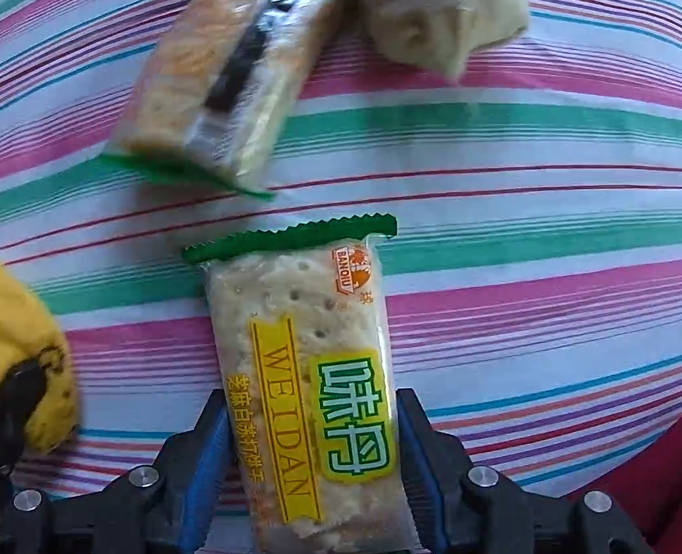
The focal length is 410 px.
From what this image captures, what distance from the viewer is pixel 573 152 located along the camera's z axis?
0.401 feet

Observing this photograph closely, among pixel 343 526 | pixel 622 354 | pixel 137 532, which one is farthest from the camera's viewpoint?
pixel 622 354

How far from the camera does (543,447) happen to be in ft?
0.385

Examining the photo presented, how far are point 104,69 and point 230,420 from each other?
140 millimetres

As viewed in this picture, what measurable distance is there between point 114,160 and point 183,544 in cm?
10.7

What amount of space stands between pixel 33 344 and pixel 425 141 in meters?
0.145

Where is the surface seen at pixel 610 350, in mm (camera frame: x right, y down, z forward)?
(97, 25, 119)

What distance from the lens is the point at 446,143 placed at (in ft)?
0.402

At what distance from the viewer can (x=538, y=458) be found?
0.117 meters

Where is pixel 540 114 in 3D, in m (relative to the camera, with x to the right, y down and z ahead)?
(0.072, -0.058, 0.123)

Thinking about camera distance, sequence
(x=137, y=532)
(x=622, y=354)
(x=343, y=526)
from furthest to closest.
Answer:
1. (x=622, y=354)
2. (x=343, y=526)
3. (x=137, y=532)

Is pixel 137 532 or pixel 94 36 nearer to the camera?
pixel 137 532

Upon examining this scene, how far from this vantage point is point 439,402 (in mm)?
119

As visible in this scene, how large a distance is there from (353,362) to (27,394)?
0.108m

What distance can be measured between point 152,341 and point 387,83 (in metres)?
0.115

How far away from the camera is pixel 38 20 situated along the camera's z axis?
12.5cm

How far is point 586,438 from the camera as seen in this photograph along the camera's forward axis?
4.61 inches

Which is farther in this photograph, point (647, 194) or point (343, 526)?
point (647, 194)

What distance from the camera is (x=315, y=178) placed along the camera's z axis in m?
0.122

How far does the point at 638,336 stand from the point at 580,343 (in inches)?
1.16

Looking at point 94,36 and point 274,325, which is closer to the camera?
point 274,325

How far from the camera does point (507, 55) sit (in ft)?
0.406

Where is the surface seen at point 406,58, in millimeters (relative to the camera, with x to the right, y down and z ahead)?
(21, -67, 111)
